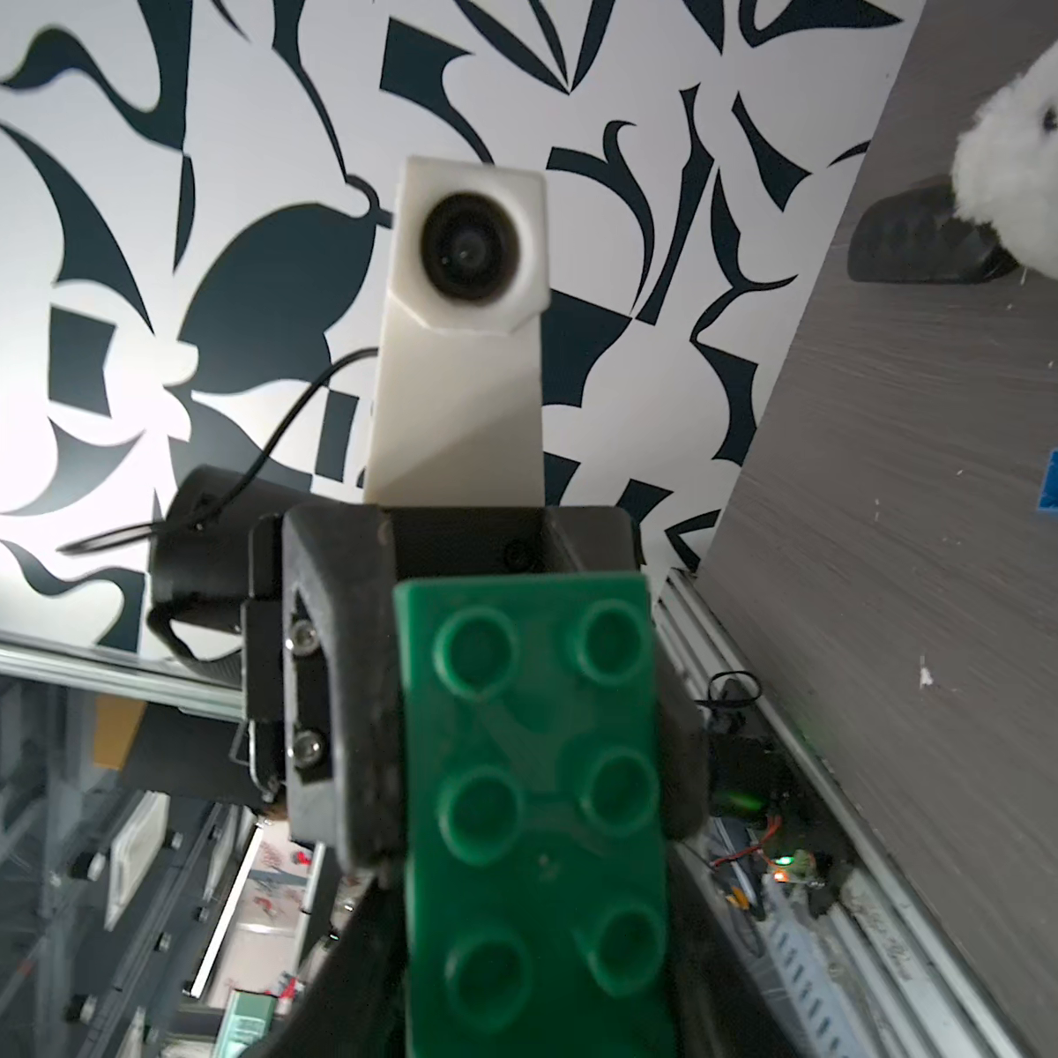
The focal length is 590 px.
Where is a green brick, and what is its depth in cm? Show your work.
Pixel: (535, 887)
Opposite edges: (408, 821), (658, 813)
Apparent size = √((658 - 408)² + (821 - 813)²) = 250 px
Real size ≈ 2.8 cm
Depth = focal length · real size / apparent size = 590 · 2.8 / 250 = 6.6 cm
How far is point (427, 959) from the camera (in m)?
0.07
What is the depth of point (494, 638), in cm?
6.8
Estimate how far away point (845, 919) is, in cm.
40.1
